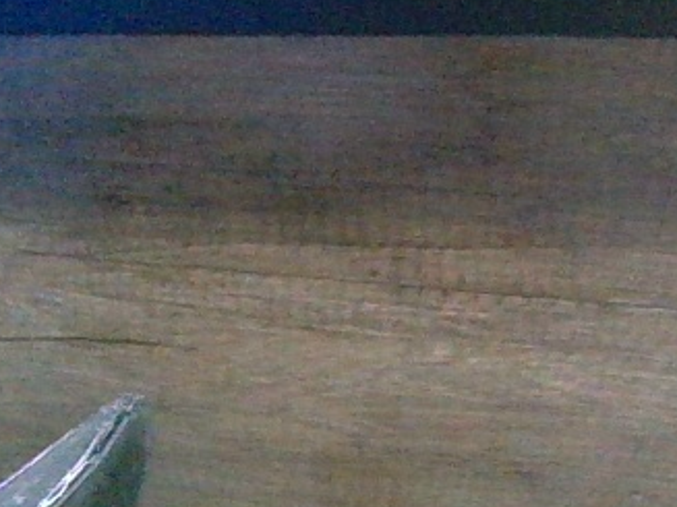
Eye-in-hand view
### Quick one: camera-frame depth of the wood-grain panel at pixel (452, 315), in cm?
23 cm.

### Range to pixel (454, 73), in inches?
8 in.

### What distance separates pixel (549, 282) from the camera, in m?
0.22 m.

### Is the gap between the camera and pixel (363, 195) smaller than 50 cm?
Yes.

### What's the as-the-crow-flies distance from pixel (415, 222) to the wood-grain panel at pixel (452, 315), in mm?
30 mm.

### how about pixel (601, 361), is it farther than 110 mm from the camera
Yes.

